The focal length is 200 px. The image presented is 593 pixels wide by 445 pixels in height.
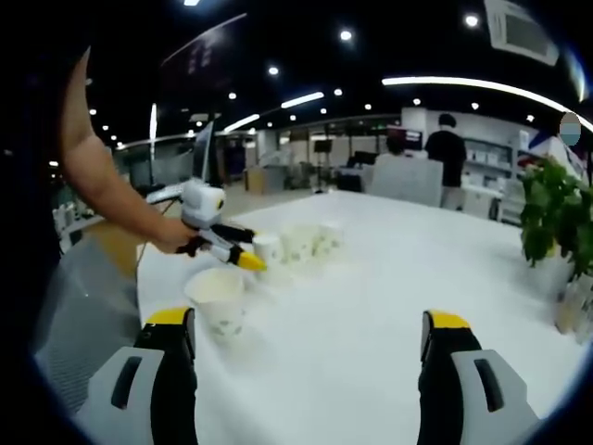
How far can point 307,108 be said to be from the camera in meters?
4.802

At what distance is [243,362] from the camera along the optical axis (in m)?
0.190

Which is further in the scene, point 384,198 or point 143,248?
point 384,198

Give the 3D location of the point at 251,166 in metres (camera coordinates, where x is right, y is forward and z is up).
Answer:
(-1.491, 5.160, 1.638)

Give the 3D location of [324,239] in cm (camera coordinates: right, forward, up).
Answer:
(4.1, 41.4, -3.0)

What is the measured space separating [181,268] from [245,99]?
505.3 cm

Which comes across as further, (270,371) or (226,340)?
(226,340)

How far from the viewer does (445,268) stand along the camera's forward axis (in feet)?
1.195

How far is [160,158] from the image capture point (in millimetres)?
4476

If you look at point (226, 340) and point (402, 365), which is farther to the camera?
point (226, 340)

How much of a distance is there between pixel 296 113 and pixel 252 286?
5539mm

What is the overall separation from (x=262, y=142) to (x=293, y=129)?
0.916 metres

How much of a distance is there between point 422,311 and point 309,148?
17.410ft

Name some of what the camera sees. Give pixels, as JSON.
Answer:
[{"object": "plant", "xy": [556, 222]}, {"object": "lone cup", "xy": [218, 298]}]

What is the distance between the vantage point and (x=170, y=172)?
4729 mm

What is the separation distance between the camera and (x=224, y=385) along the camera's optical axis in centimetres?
15.5

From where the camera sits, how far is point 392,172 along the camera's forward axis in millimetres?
1088

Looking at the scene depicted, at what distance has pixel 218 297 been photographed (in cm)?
21.4
